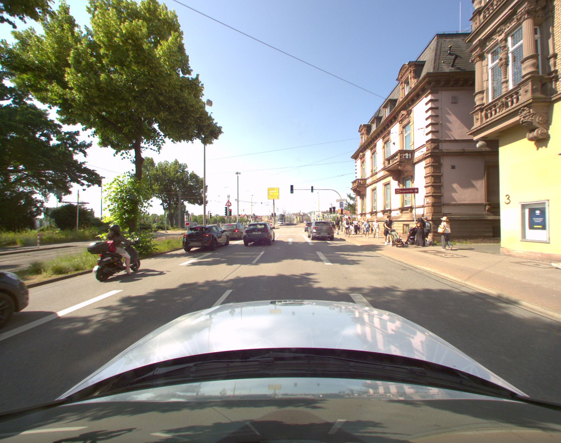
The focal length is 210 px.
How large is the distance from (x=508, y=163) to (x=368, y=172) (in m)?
15.8

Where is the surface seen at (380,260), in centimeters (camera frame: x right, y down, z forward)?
(373, 153, 815)

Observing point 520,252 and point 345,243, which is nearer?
point 520,252

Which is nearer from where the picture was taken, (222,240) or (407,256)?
(407,256)

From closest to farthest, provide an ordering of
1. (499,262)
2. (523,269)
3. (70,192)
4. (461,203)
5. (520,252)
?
1. (523,269)
2. (499,262)
3. (520,252)
4. (461,203)
5. (70,192)

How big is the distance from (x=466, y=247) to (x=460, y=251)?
1500mm

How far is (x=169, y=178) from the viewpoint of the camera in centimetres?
3939

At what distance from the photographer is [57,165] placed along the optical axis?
27.3m

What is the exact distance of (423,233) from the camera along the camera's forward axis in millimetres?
11714

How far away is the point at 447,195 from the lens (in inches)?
514

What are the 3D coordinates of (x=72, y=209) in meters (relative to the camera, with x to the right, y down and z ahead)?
(-29.70, -1.47, 29.37)

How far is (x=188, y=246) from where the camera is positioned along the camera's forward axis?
11427mm

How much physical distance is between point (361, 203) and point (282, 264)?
21.5 m

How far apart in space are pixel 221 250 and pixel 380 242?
1019cm

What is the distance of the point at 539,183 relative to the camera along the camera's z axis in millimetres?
7343

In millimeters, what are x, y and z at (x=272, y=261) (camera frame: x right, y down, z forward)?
(-439, 1528, 7928)

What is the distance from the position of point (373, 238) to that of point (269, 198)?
2715cm

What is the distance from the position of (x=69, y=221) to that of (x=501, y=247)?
43.3m

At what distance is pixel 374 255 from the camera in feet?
30.4

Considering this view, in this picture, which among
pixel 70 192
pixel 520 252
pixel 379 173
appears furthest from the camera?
pixel 70 192

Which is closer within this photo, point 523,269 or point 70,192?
point 523,269

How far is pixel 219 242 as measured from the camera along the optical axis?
1266 centimetres

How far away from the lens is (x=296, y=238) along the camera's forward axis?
1760cm
